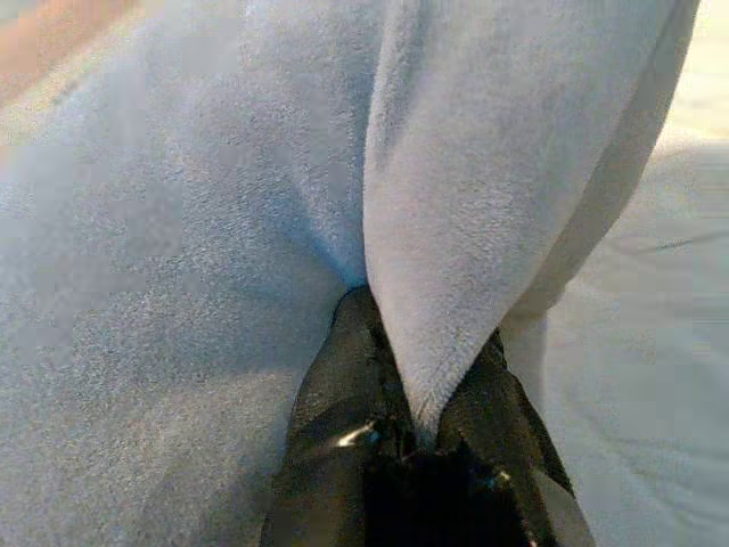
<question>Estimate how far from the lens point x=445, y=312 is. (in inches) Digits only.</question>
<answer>2.5</answer>
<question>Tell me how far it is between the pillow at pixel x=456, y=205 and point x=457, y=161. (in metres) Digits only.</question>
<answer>0.007</answer>
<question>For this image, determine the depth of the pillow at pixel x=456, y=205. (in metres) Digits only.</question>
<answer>0.067</answer>
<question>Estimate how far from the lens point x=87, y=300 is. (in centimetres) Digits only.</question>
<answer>7.7</answer>
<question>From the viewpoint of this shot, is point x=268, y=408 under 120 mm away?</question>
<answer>yes</answer>
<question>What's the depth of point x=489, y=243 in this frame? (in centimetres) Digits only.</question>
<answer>6.4</answer>
